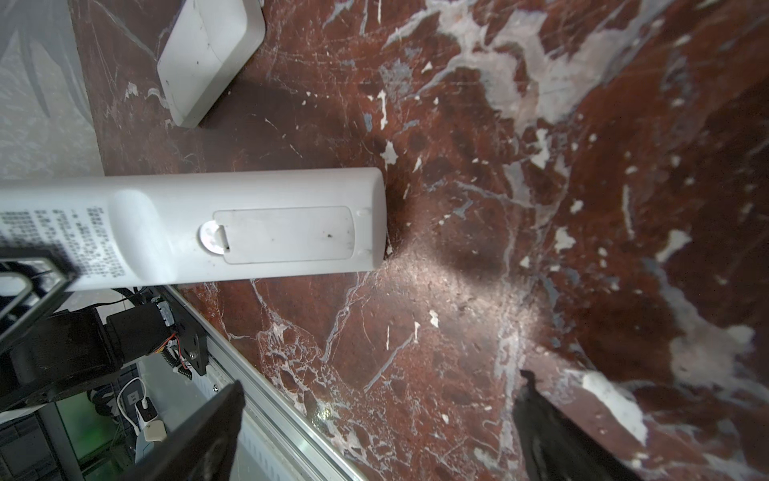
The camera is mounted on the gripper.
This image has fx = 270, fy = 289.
Operator: Does hugging the left side of the frame give less or more clearance from the remote than hugging the right side?
Robot: less
Operator: To approach the remote from its side facing toward the gripper, should you come in from the left or right, in the camera's view?
Robot: right
